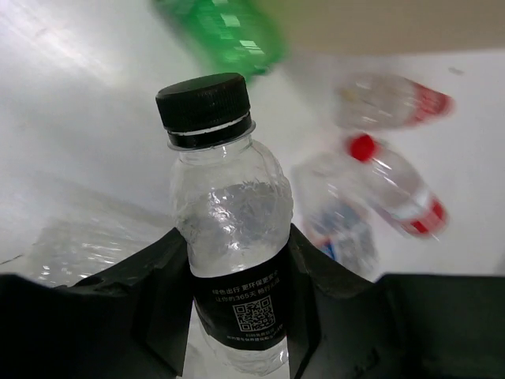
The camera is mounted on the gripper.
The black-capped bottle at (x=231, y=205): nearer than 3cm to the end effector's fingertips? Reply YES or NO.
NO
